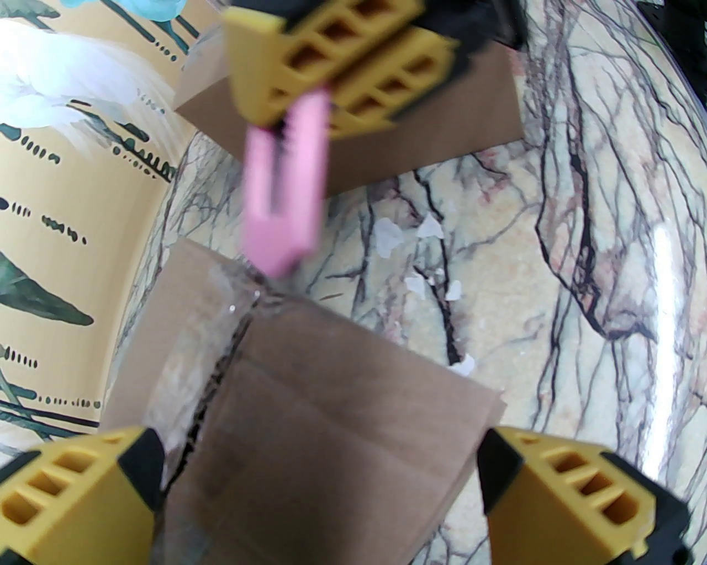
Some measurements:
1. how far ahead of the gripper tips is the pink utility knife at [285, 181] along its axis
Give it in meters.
0.042 m.
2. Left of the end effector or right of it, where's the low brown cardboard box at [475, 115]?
From what I can see, right.
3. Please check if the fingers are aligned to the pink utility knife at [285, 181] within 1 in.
Nope.
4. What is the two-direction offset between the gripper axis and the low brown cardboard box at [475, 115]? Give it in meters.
Move 0.130 m to the right and 0.078 m up.
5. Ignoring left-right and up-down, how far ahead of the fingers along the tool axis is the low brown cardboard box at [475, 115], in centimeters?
20.1 cm along the approach axis.
